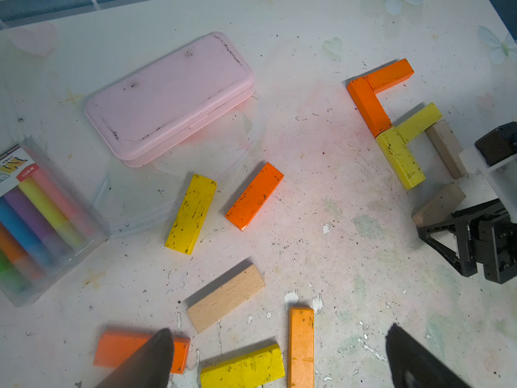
<question>What left-right shift would put the TCP in line with the yellow block at (257, 368)?
Options: 2.5 cm right | 2.5 cm left</question>
<answer>2.5 cm left</answer>
<question>What lateral and vertical jog brings the TCP onto the line toward the orange bar at (360, 91)?
Options: 12.5 cm left / 8.6 cm up | 12.5 cm right / 8.6 cm up | 12.5 cm left / 8.6 cm down | 12.5 cm right / 8.6 cm down</question>
<answer>12.5 cm right / 8.6 cm up</answer>
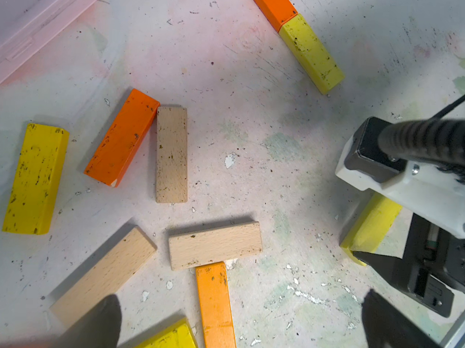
<question>What left-right shift would put the TCP in line with the orange block at (113, 155)?
Options: 11.8 cm right | 11.8 cm left</question>
<answer>11.8 cm left</answer>
